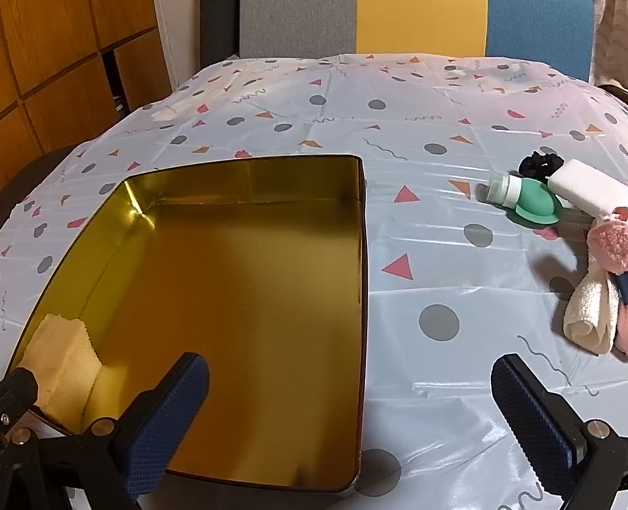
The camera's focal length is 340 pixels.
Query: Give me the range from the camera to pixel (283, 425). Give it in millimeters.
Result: 198
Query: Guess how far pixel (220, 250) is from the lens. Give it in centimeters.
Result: 31.5
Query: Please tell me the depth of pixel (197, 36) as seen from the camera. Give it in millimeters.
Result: 1168
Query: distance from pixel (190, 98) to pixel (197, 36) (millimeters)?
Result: 769
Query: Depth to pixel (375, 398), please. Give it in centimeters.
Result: 20.2
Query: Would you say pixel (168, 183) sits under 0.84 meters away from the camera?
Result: yes
